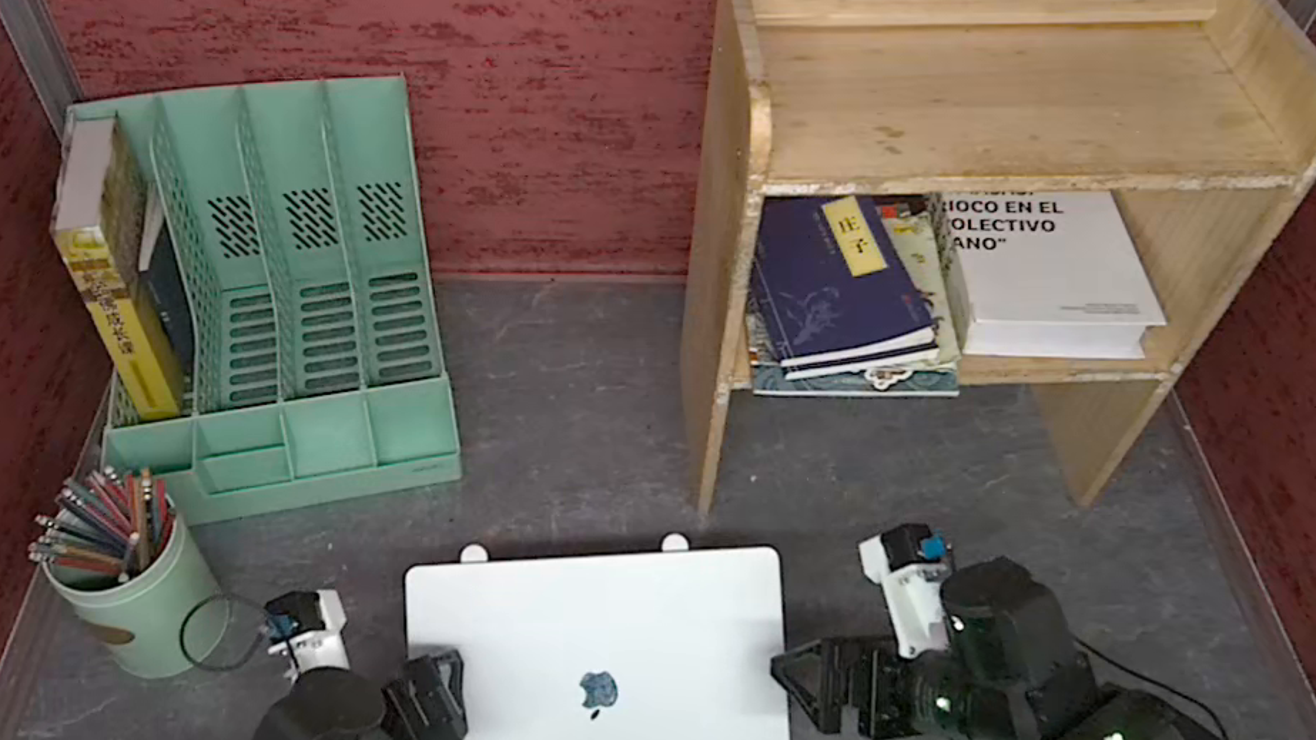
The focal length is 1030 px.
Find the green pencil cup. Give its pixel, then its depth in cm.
(156, 619), 84.4 cm
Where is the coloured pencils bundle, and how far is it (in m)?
(103, 526), 0.865 m
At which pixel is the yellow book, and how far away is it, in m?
(84, 201), 0.913 m
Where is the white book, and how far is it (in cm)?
(1038, 273), 89.4 cm
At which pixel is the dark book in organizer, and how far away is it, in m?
(163, 273), 1.015 m
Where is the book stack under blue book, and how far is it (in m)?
(940, 377), 0.863 m
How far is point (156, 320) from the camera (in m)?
1.030
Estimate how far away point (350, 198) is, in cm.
115.1
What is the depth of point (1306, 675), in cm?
98.1
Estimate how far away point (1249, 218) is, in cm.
76.7
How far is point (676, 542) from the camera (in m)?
0.854
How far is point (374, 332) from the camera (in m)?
1.173
